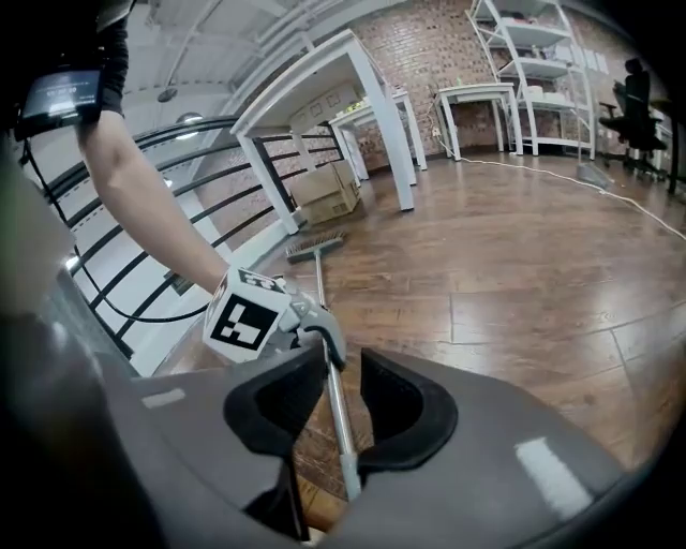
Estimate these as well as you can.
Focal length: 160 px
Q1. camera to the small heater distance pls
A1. The camera can't see the small heater from here.

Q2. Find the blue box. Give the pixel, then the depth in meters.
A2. I'd need a view that shows the blue box, and this one doesn't.

Q3. how far the surface at (345,311) from the surface at (393,344)
A3. roughly 0.13 meters

Q4. Checking: how far is the surface at (277,202) from my camera right now?
A4. roughly 0.87 meters

